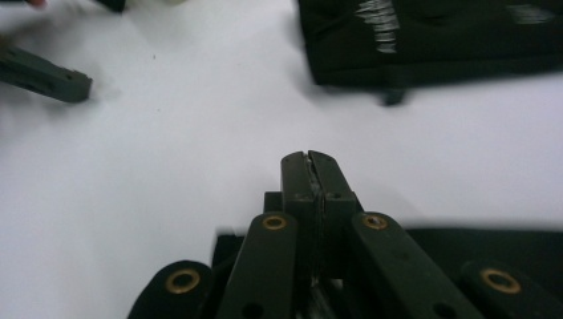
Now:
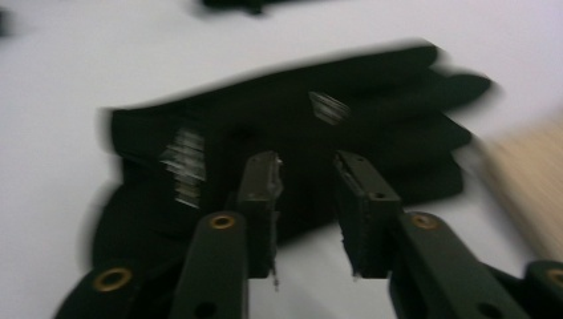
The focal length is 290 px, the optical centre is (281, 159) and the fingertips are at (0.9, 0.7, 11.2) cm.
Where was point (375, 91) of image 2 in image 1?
out of view
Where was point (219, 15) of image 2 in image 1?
[339, 97]
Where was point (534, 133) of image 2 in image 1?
out of view
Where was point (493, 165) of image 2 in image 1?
out of view
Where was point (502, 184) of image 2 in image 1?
out of view
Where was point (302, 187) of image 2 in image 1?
out of view
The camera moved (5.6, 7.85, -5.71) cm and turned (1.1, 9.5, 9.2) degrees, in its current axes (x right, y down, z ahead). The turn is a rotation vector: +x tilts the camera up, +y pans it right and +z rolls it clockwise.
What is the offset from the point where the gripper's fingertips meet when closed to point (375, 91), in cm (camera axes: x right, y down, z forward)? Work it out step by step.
Same point in image 1: out of view, so can't triangulate
Estimated depth ≈ 17.9 cm
Right of the camera = (x - centre x) · depth / focal length = (375 - 281) · 17.9 / 290 = 5.8 cm
Down from the camera = (y - centre y) · depth / focal length = (91 - 159) · 17.9 / 290 = -4.2 cm
From the fingertips = (right, down, depth) - fingertips = (5.8, -4.2, 17.9) - (0.9, 0.7, 11.2) = (4.9, -4.9, 6.7) cm
Would closing now pinch that exact spot? no
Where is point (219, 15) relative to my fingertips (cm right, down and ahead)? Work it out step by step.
Same point in image 1: (339, 97)
Lens distortion: small
Corrected for the turn = (339, 97) rotated by (-1.1, -9.5, -9.2) degrees = (280, 99)
Parallax in y = 99 - 15 = 84 px
Pixels from centre = 99 - 159 = -60 px
Depth = (focal length · move down - pixels from centre · move ahead) / parallax = (290 · 7.85 - (-60) · (-5.71)) / 84 = (2276.5 - 342.6) / 84 = 1933.9 / 84 = 23.0 cm
Right of the camera = (x - centre x) · depth / focal length = (219 - 281) · 23.0 / 290 = -4.9 cm
Down from the camera = (y - centre y) · depth / focal length = (15 - 159) · 23.0 / 290 = -11.4 cm
From the fingertips = (right, down, depth) - fingertips = (-4.9, -11.4, 23.0) - (0.9, 0.7, 11.2) = (-5.8, -12.1, 11.8) cm
Would closing now pinch that exact spot? no
